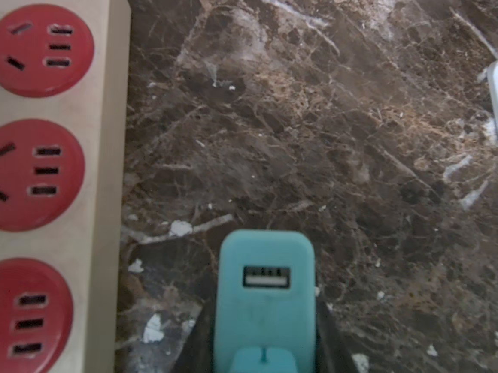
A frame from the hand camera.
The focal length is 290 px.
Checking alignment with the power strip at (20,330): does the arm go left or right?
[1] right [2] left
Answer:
2
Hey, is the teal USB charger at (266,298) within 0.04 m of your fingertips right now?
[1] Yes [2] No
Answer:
1
